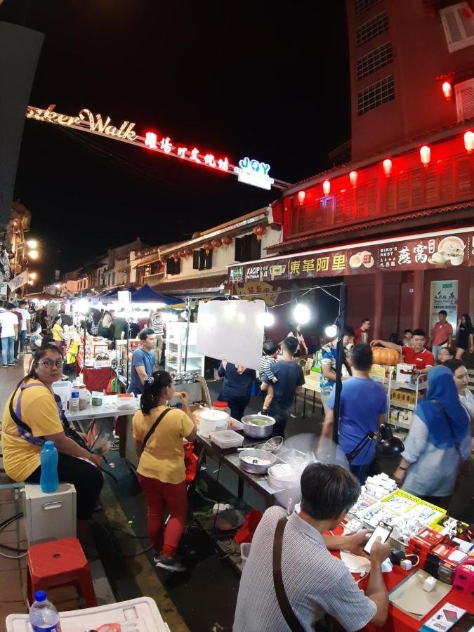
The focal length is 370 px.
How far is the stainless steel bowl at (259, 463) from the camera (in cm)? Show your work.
Edges: (239, 460), (276, 460)
Real size ≈ 38.0 cm
Size in the image = 276 - 239 = 37 px
Depth = focal length × real size / size in the image = 370 × 38.0 / 37 = 380.0 cm
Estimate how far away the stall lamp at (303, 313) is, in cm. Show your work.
Edges: (301, 303), (301, 325)
Real size ≈ 33.0 cm
Size in the image = 325 - 303 = 22 px
Depth = focal length × real size / size in the image = 370 × 33.0 / 22 = 555.0 cm
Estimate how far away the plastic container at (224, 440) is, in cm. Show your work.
Edges: (210, 440), (243, 437)
Real size ≈ 38.4 cm
Size in the image = √((243 - 210)² + (440 - 437)²) = 33 px
Depth = focal length × real size / size in the image = 370 × 38.4 / 33 = 430.5 cm
